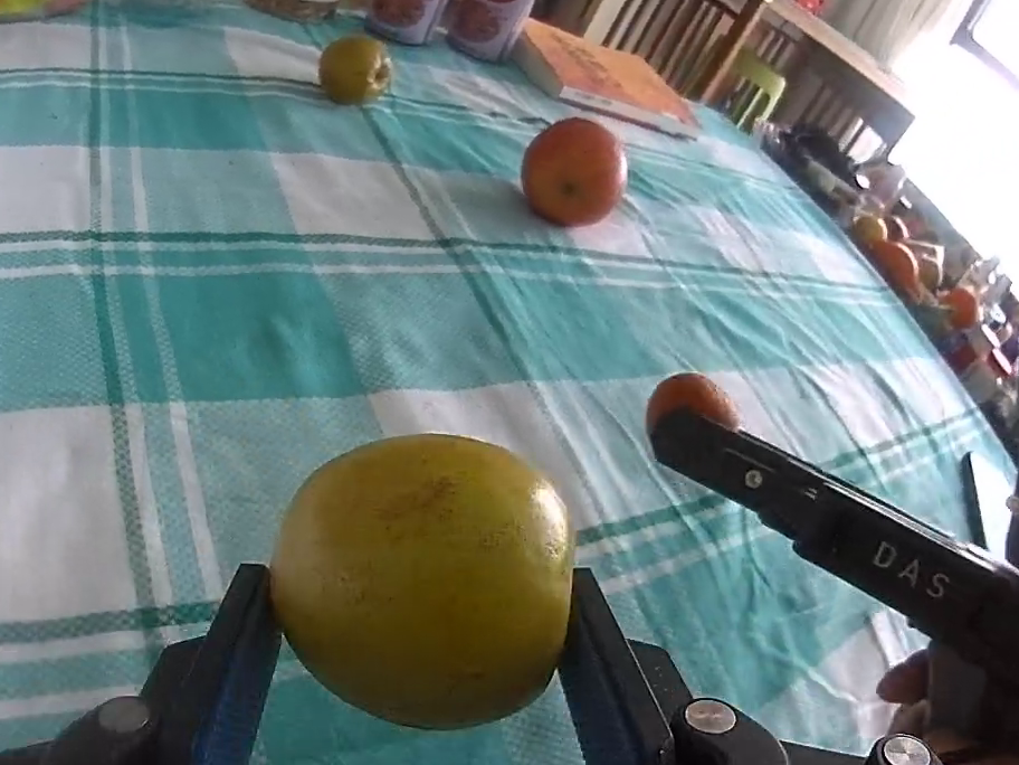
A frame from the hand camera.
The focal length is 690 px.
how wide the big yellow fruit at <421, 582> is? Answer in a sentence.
Edge to edge, the big yellow fruit at <421, 582> spans 4.6 cm.

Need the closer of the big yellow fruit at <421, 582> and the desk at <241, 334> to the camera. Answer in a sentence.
Between the big yellow fruit at <421, 582> and the desk at <241, 334>, the one more in the foreground is the big yellow fruit.

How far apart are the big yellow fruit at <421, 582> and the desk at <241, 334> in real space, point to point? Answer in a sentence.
The Euclidean distance from the big yellow fruit at <421, 582> to the desk at <241, 334> measures 19.6 cm.

